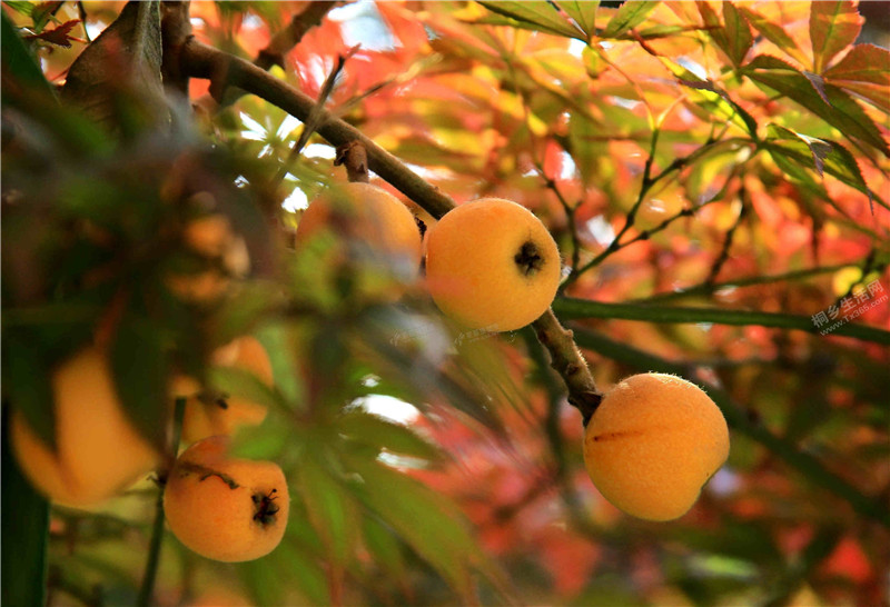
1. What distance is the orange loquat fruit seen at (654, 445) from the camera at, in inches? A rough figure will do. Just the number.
16
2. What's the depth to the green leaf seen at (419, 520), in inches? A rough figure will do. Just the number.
14
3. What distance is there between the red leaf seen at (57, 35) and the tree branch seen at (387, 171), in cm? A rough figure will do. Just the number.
11
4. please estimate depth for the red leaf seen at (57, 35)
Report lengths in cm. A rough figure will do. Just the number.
41
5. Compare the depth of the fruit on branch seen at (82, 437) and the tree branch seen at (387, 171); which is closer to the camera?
fruit on branch
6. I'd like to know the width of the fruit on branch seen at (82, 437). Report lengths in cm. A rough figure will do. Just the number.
4
